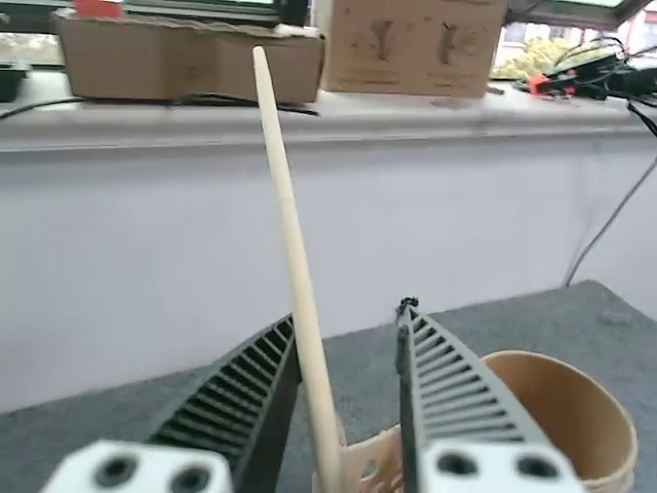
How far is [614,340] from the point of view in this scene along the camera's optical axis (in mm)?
576

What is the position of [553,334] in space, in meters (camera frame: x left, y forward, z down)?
(-0.282, 0.581, 0.110)

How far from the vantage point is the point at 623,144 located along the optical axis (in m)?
0.607

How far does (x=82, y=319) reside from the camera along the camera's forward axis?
42.0cm

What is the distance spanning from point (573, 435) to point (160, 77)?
34.0 cm

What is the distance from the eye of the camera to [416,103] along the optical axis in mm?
452

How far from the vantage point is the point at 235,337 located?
0.497 m

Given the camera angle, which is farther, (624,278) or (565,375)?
(624,278)

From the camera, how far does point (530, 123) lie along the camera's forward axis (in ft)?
1.599

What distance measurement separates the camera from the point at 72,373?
17.31 inches

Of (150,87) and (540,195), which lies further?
(540,195)

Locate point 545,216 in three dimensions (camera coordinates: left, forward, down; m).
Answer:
(-0.285, 0.610, -0.039)

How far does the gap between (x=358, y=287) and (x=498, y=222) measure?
7.79 inches

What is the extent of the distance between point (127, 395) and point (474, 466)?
0.458 meters

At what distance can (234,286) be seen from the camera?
468 mm

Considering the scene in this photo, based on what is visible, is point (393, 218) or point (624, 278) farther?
point (624, 278)

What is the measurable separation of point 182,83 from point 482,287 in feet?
1.503
